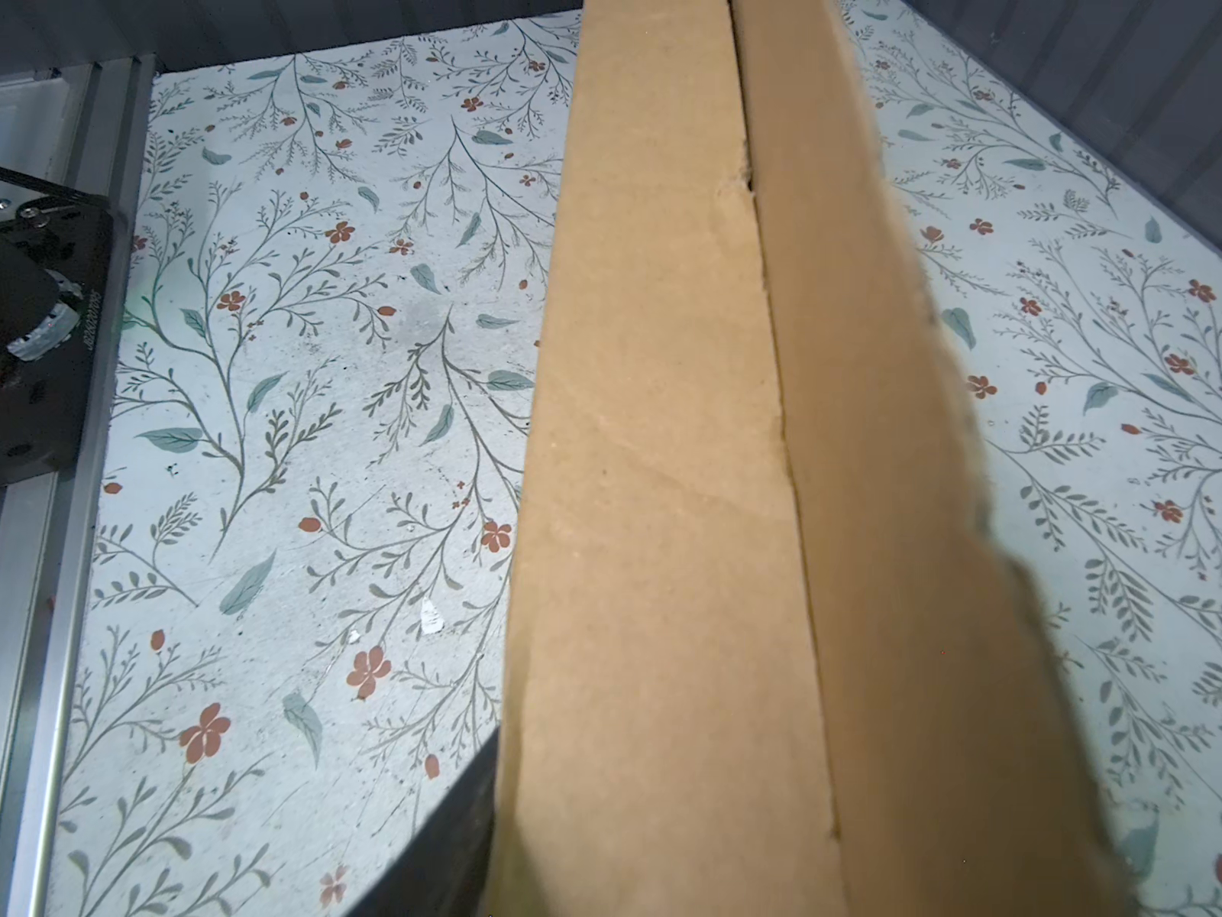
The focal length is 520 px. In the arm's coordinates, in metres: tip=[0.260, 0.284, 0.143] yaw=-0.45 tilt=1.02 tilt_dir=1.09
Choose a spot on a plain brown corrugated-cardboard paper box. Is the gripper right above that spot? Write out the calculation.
Plain brown corrugated-cardboard paper box: pixel (758, 756)
Going straight down, the gripper lands at: (662, 740)
Offset right in the picture ≈ 0.012 m
Offset up in the picture ≈ -0.003 m
Picture right, in the arm's axes = (cos(yaw), sin(yaw)) = (cos(-0.45), sin(-0.45)) = (0.900, -0.435)
Picture up, in the arm's axes = (-sin(yaw), cos(yaw)) = (0.435, 0.900)
Move = offset right · picture right + offset up · picture up = 0.012 · (0.900, -0.435) + (-0.003) · (0.435, 0.900) = (0.009, -0.008) m
New position = tip + move = (0.260, 0.284) + (0.009, -0.008) = (0.269, 0.276) m
Length of the move = √(0.009² + (-0.008)²) = 0.012 m
Lined up (within 0.02 m)? 0.012 < 0.02, so yes
